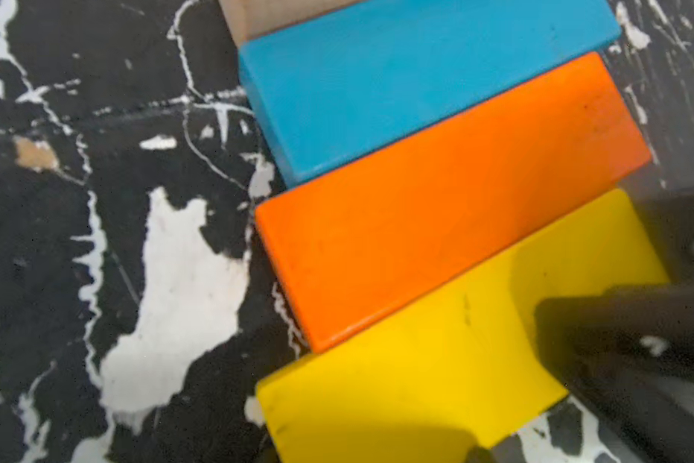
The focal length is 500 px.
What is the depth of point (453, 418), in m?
0.08
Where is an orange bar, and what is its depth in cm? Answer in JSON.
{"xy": [372, 233], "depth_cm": 8.5}
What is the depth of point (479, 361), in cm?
8.5
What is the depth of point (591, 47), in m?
0.10
